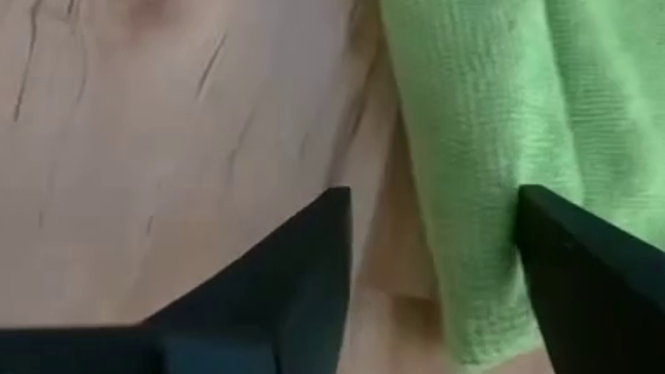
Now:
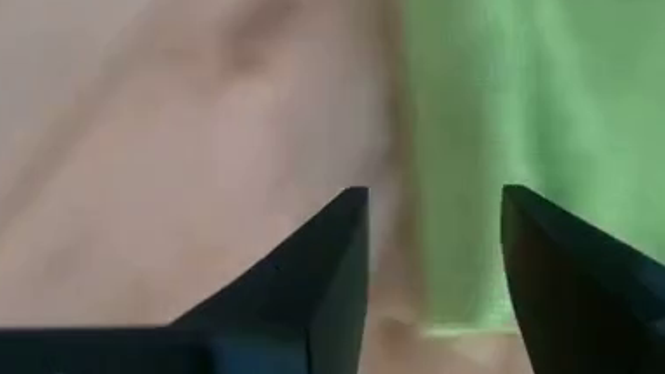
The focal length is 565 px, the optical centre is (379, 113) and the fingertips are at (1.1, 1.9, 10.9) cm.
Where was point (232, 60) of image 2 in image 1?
[140, 7]
